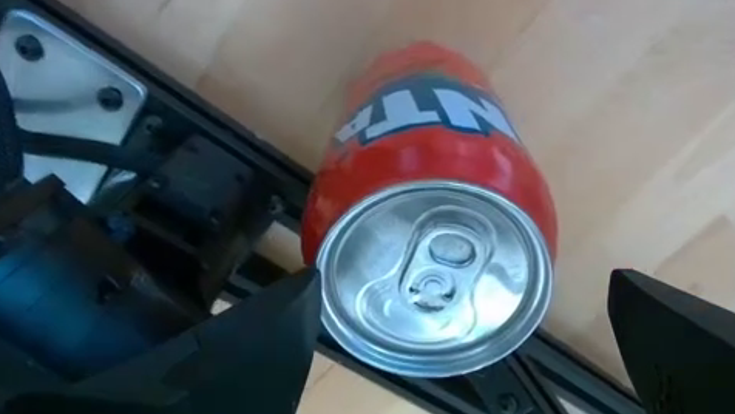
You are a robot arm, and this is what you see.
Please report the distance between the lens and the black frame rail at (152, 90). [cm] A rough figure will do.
approx. 20 cm
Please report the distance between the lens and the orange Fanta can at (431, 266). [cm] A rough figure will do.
approx. 11 cm
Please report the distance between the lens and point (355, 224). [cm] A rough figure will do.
approx. 11 cm
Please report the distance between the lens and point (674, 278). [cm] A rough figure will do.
approx. 26 cm
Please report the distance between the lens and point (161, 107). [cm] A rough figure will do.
approx. 20 cm
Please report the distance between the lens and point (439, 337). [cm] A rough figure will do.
approx. 12 cm
